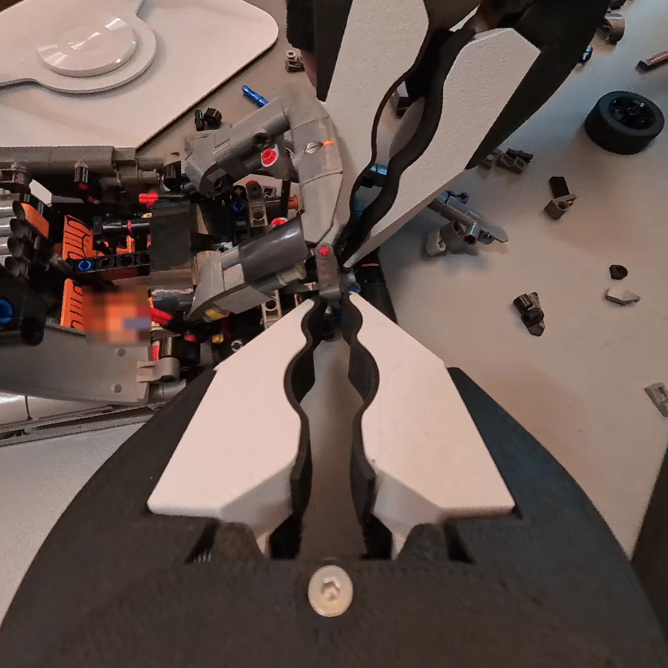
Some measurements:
How far into the scene is the spot at pixel (431, 251), counting from the camera in m? Leave out the unit.
0.204
How far off is the spot at pixel (361, 7) from whoever took this picture in m? Leave out the unit.
0.111
How far away from the viewer does the spot at pixel (27, 519) sit in m? Leave out the unit.
0.149
Looking at this photo, what's the depth of the spot at pixel (655, 651) in m? Leave out the unit.
0.047
In this picture, how far from the camera is the spot at pixel (351, 93) in m? Leave out the unit.
0.124
Quick one: depth of the spot at pixel (463, 518) in m? Leave out the unit.
0.062
What distance separates the spot at pixel (639, 462) from the camera in m? Leave out the unit.
0.168
